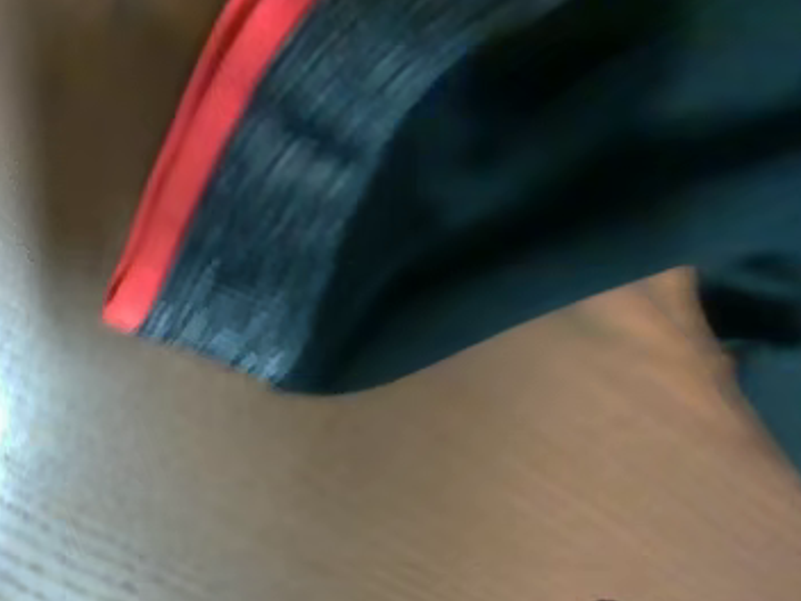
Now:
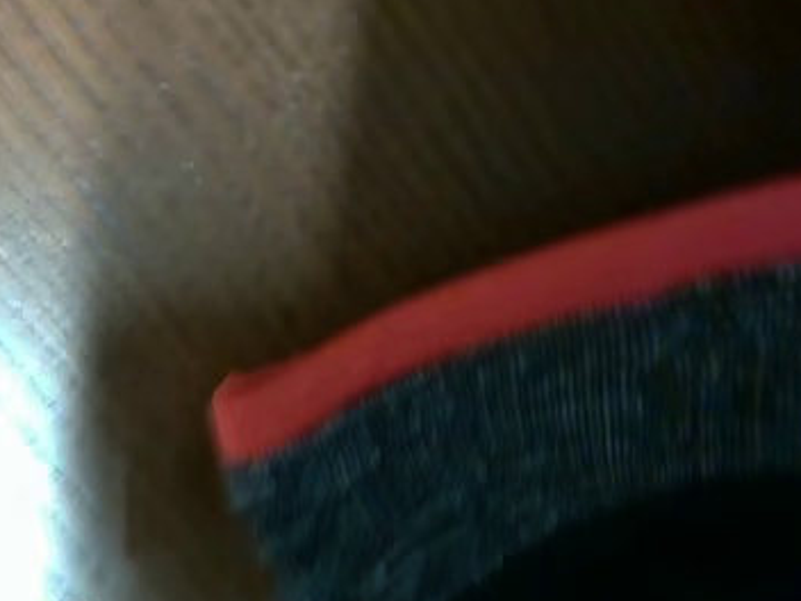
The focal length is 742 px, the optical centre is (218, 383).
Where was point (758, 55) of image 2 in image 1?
out of view
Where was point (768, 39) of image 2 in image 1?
out of view
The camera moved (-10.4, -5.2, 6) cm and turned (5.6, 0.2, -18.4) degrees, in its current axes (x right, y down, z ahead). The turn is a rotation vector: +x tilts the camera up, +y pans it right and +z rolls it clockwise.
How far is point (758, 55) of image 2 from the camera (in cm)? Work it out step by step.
In image 1: out of view, so can't triangulate
Depth: about 10.2 cm
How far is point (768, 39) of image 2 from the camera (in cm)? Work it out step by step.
In image 1: out of view, so can't triangulate
Depth: about 10.1 cm
